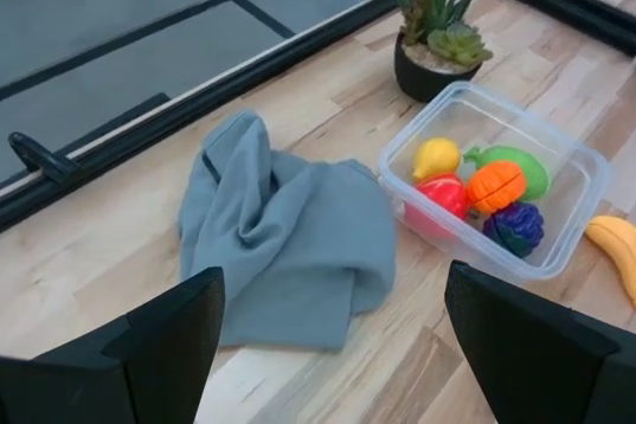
- if the hand moves 26cm straight ahead, does it still fall short of the grey cloth at (287, 217)
Write 1 for yes and 0 for no.
= 0
- Quick one: lateral offset from the jaws to the grey cloth at (287, 217)? Report lengths in cm. Round it.
= left: 2
- From the tips of the fingers, how far forward along the approach axis is the purple fruit at (513, 226)? Report lengths in cm. Round it.
= 21
- Which side of the fingers is the orange pumpkin at (498, 185) on, and how far over? Report lengths in cm. Round it.
= right: 17
